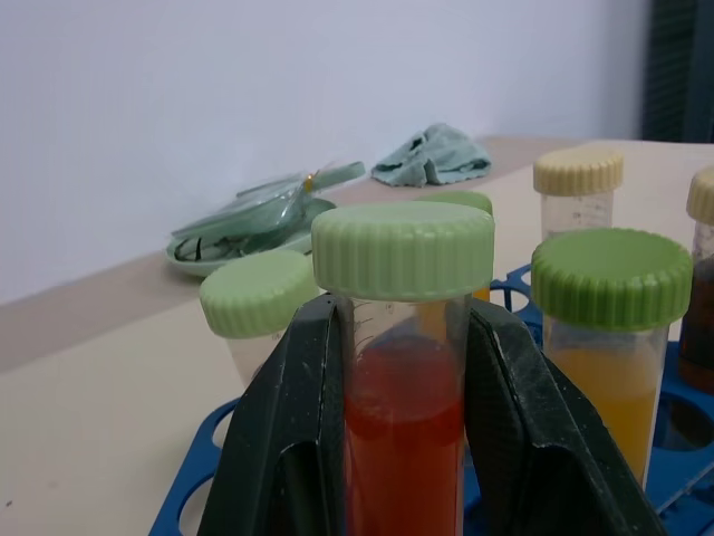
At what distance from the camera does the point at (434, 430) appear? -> 8.4 centimeters or so.
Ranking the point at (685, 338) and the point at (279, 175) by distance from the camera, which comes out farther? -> The farther one is the point at (279, 175).
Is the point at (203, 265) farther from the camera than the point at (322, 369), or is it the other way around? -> I'd go with the point at (203, 265).
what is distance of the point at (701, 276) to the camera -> About 14.0 centimeters from the camera.
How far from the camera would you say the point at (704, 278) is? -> The camera is 13.9 centimeters from the point at (704, 278).
